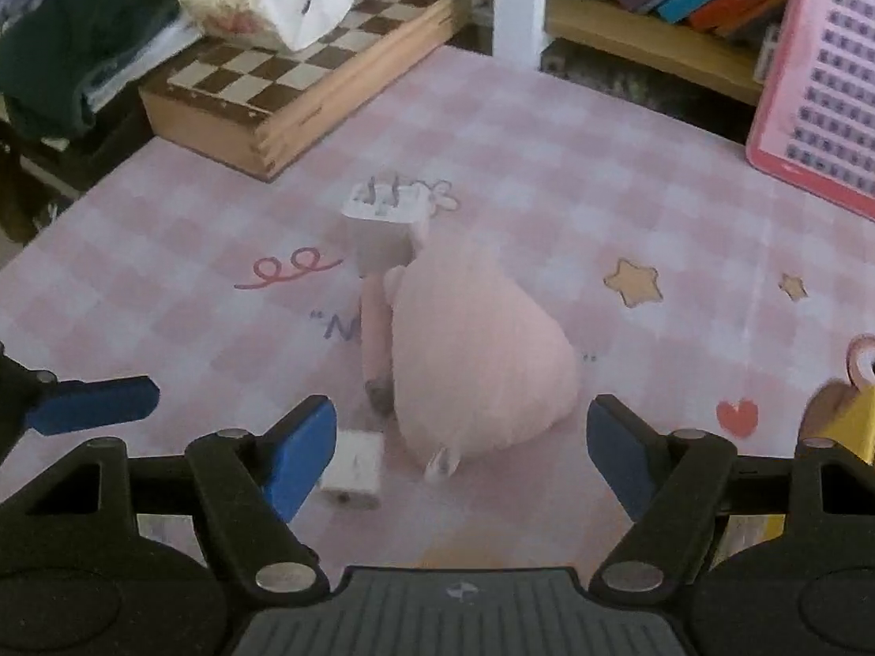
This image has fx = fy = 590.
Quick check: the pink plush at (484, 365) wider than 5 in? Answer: No
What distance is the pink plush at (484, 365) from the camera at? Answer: 0.229 m
